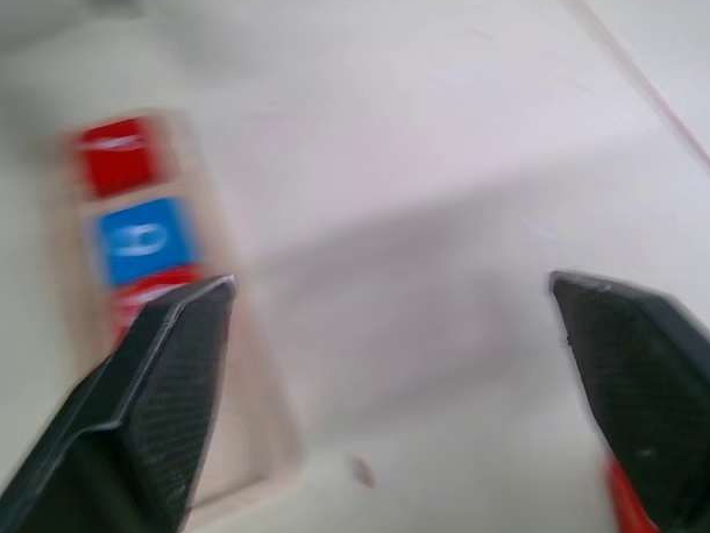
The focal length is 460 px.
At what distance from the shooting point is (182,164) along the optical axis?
0.652 ft

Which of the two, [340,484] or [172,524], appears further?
[340,484]

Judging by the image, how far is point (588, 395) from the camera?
8.8 cm

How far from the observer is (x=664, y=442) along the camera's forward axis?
0.068 m

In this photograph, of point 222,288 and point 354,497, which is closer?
point 222,288

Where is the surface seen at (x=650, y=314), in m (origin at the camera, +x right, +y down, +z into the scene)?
(0.046, 0.008, 0.072)

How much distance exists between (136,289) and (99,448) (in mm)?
122

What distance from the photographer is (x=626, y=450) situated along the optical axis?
7.6cm

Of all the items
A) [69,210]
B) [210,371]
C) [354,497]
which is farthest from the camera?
[69,210]

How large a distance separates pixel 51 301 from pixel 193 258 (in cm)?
5.7

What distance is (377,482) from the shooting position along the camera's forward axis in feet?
0.503

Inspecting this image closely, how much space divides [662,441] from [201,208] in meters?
0.172

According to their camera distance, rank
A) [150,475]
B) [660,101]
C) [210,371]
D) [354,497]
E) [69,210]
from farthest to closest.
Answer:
[660,101] > [69,210] > [354,497] > [210,371] > [150,475]

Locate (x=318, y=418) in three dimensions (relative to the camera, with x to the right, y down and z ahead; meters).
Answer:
(-0.013, 0.054, 0.163)

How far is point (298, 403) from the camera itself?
0.165 m

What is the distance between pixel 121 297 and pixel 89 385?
118 millimetres

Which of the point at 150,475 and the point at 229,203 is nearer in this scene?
the point at 150,475

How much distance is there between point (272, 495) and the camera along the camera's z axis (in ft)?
0.492

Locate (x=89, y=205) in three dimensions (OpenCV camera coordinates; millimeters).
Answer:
(-110, -25, 187)

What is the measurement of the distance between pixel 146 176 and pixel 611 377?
0.600ft

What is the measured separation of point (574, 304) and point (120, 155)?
0.186 meters

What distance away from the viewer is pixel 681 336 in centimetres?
6.7

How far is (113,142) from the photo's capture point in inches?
7.75
